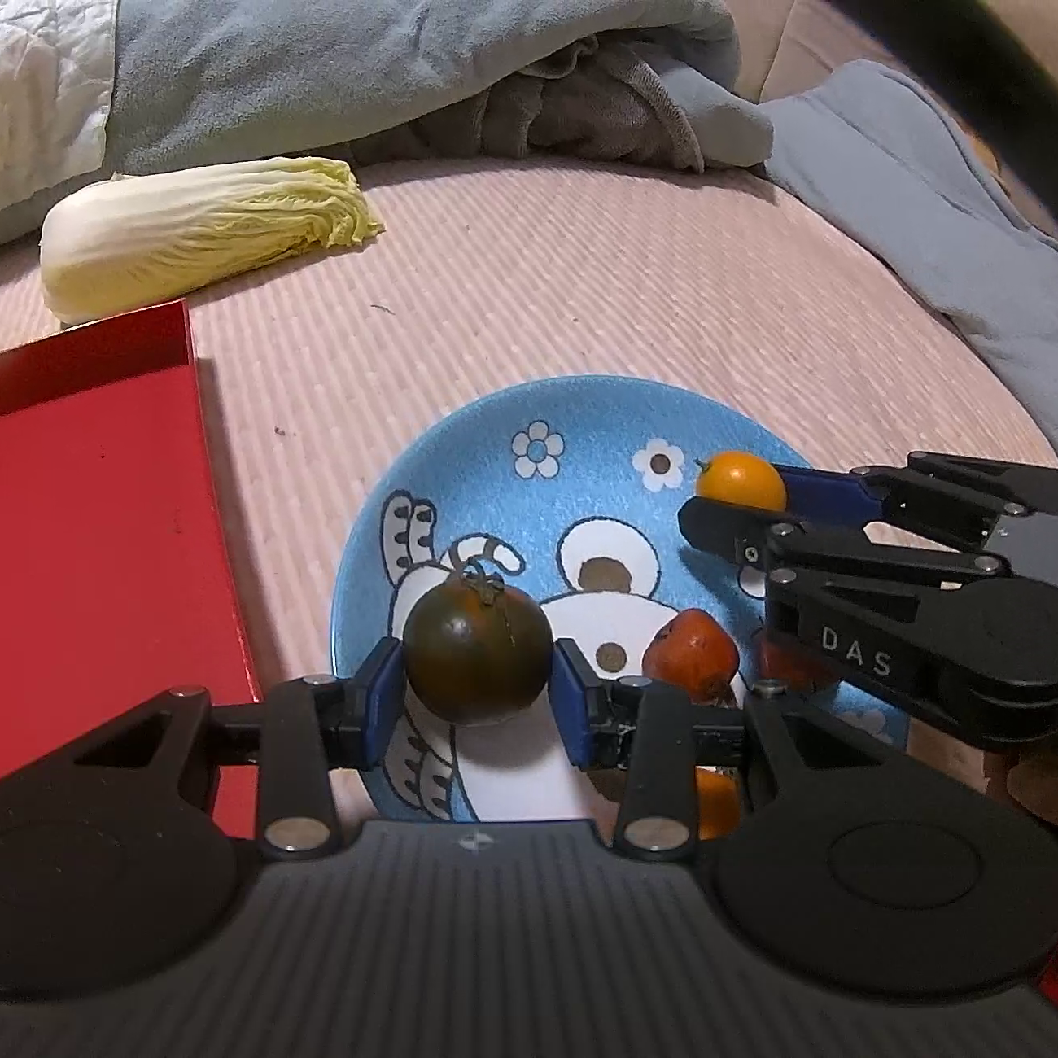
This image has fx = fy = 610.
So between the dark green-brown tomato at <476, 656> and the napa cabbage, which one is the smaller item in reality?
the dark green-brown tomato
In the photo, does the napa cabbage lie right or left of the dark green-brown tomato at <476, 656>?
left
Direction check: does moving the red tray at <54, 553> to the orange-red fruit at <691, 651> mean going left or right in the image?
right
Horizontal position check: is the small orange kumquat right or left of the dark green-brown tomato at <476, 656> in the image?
right
Imagine sliding the blue cartoon plate at <561, 414> to where the small orange kumquat at <740, 483> is: how far left/right, up/down and forward/back does it go, by the camera's axes?
right by 58 mm; down by 27 mm; back by 31 mm
Please state whether the blue cartoon plate at <561, 414> is down or up from the dark green-brown tomato at <476, 656> in the image frame.
up
To reach where the blue cartoon plate at <561, 414> sits, must the dark green-brown tomato at <476, 656> move closer to the camera or farther from the camera?
farther
in the photo, does the napa cabbage have to go down or up to get to the red tray at <54, 553>?
down
